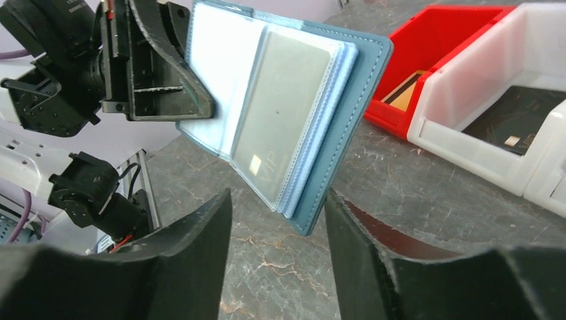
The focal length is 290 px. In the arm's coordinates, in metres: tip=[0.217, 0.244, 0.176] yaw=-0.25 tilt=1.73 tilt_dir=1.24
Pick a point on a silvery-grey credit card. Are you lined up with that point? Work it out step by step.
Silvery-grey credit card: at (294, 65)
Where the gripper would land if it went straight down: (281, 197)
Error right in the image ≈ 0.031 m
Error up in the image ≈ 0.037 m
Image right, in the arm's axes = (cos(yaw), sin(yaw)) = (cos(-0.25), sin(-0.25)) = (0.969, -0.247)
Image up, in the arm's axes = (-sin(yaw), cos(yaw)) = (0.247, 0.969)
Move = error right · image right + error up · image up = 0.031 · (0.969, -0.247) + 0.037 · (0.247, 0.969) = (0.039, 0.028) m
New position = tip + move = (0.217, 0.244) + (0.039, 0.028) = (0.256, 0.272) m
Distance to move = √(0.039² + 0.028²) = 0.048 m
Lined up (within 0.02 m)? 0.048 ≥ 0.02, so no
